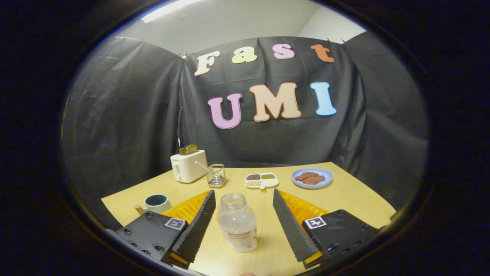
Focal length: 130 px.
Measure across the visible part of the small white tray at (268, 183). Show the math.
Actual size ≈ 14.9 cm
Opposite edges: (245, 182), (278, 180)
Size in the image = sqrt((278 - 245)^2 + (182 - 180)^2) = 33 px
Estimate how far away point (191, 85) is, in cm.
106.3
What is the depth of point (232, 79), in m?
0.931
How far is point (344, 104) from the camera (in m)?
0.645
